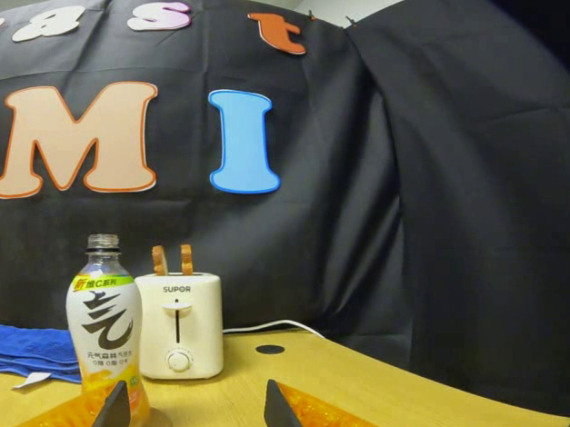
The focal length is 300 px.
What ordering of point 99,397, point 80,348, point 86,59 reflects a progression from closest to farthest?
point 99,397 → point 80,348 → point 86,59

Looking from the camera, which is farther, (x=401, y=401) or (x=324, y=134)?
(x=324, y=134)

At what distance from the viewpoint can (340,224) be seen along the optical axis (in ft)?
2.498

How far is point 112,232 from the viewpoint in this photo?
21.85 inches

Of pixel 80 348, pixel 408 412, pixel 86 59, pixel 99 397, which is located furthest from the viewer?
pixel 86 59

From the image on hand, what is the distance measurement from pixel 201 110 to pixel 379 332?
805 millimetres

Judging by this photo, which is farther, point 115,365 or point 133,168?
point 133,168

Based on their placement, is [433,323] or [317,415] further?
[433,323]

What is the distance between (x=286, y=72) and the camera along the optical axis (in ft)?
2.864

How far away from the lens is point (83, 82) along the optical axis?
572 mm

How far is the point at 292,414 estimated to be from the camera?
94 millimetres

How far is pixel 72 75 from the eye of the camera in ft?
1.835

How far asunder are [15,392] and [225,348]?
1.279 ft

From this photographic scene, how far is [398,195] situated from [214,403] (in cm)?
75.4

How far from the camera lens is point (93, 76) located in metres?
0.587

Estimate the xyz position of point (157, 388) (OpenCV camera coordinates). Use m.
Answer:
(-0.153, 0.258, 0.289)

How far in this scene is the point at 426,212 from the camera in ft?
2.378

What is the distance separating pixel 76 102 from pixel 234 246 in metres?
0.582

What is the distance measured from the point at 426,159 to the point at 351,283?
43.3cm

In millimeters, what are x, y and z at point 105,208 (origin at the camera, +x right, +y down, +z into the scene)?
(-386, -25, 556)

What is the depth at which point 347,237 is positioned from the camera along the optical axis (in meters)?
0.741

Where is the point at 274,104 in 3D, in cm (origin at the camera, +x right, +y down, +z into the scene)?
(-1.2, -36.5, 81.2)

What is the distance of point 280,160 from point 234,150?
128mm
